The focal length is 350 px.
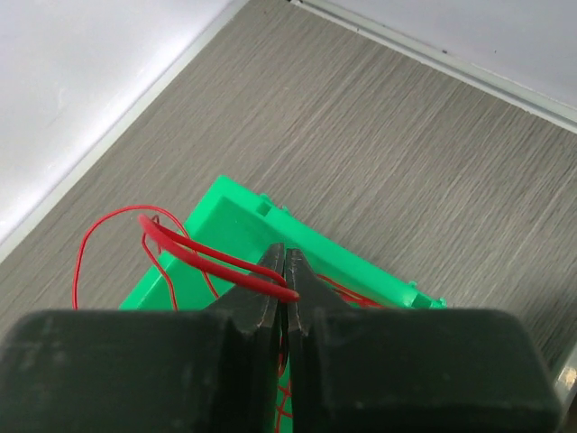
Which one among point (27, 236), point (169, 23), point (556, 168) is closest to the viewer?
point (556, 168)

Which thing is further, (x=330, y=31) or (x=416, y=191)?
(x=330, y=31)

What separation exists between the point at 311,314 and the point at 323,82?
0.262 meters

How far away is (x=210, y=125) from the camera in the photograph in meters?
0.313

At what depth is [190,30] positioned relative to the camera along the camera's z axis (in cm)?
36.2

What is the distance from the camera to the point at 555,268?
215 millimetres

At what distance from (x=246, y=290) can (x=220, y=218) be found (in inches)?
4.34

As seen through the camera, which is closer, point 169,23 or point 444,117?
point 444,117

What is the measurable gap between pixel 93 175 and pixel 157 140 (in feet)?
0.226

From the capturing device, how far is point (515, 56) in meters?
0.269

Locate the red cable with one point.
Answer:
(216, 257)

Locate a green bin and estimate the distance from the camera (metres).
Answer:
[230,206], 0.199 metres

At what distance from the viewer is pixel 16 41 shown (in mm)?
264

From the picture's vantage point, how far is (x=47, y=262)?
303 millimetres

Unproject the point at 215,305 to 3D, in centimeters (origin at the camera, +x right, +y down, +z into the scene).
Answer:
(-1.8, 2.2, 8.8)

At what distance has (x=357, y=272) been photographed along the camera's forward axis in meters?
0.164

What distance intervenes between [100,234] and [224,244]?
0.148 m

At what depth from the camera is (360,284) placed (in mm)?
166

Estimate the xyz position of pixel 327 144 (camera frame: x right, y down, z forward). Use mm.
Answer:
(30, -56, 280)
